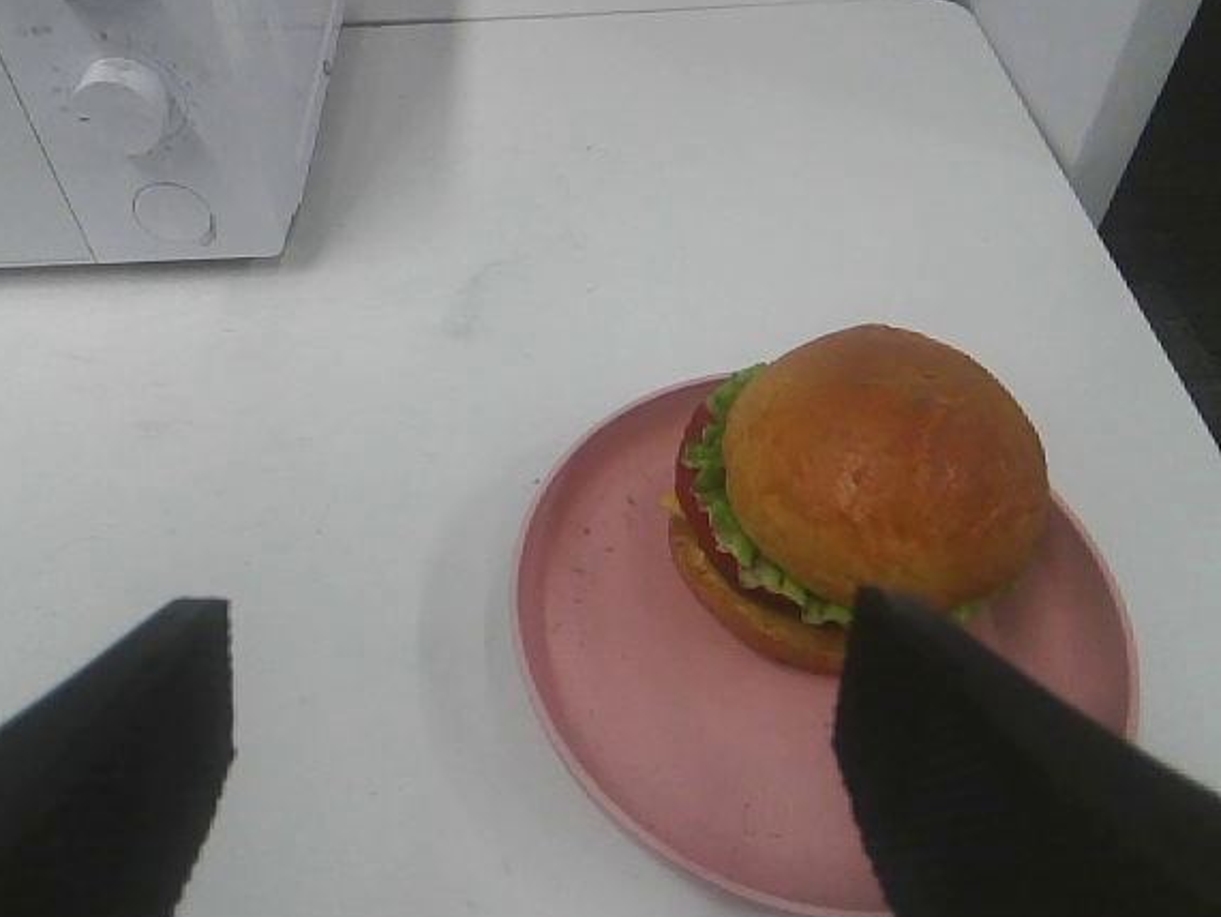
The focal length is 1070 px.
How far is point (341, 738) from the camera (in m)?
0.379
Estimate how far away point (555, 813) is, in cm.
35.8
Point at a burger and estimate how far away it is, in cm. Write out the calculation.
Location: (879, 468)
Edges: (679, 569), (1026, 420)
Size in the image = sqrt((1026 - 679)^2 + (569 - 420)^2) = 378 px
Physical size: about 12.5 cm
Distance from the camera = focal length * physical size / size in the image = 1070 * 12.5 / 378 = 35.4 cm
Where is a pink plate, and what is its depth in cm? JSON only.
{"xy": [643, 716], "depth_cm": 37.1}
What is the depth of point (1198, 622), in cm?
39.4
